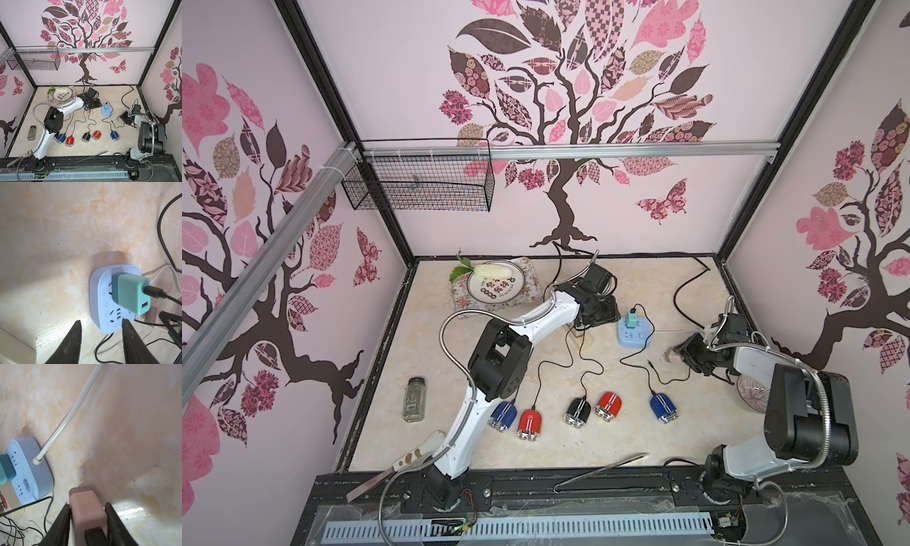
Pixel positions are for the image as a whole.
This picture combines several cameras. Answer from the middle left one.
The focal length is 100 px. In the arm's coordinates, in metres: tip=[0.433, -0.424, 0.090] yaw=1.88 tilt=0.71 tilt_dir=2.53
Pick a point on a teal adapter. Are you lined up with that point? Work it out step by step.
Teal adapter: pixel (132, 292)
Going straight down, the gripper lands at: (73, 303)
Offset right in the image: about 0.045 m
Offset up in the image: about 0.023 m
Image right, in the arm's axes = (cos(yaw), sin(yaw)) = (cos(1.88), sin(1.88)) = (-0.304, 0.953)
Image up, in the arm's axes = (-sin(yaw), cos(yaw)) = (-0.953, -0.304)
Move = offset right * image right + offset up * image up = 0.045 * (-0.304, 0.953) + 0.023 * (-0.953, -0.304) = (-0.036, 0.036) m
Goal = tip + move = (0.433, -0.424) + (-0.036, 0.036) = (0.397, -0.388) m
Length of the move = sqrt((-0.036)^2 + 0.036^2) = 0.051 m
Lined up (within 0.02 m)? 0.051 >= 0.02, so no
